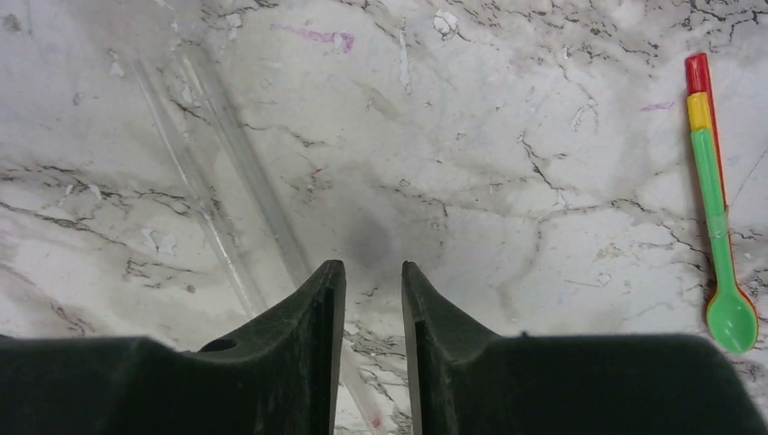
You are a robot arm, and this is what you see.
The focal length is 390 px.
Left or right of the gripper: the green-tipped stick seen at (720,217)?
Right for the green-tipped stick seen at (720,217).
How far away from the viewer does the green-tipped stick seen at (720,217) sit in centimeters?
Roughly 15 cm.
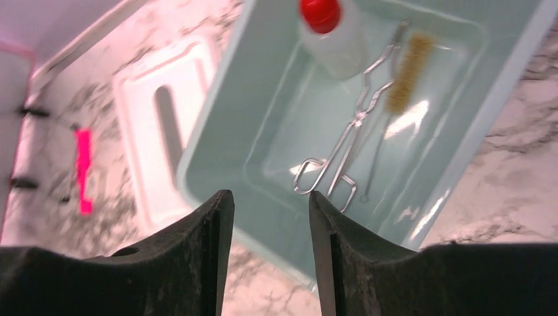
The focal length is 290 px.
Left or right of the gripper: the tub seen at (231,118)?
Left for the tub seen at (231,118).
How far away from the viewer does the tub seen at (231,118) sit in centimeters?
Roughly 29 cm.
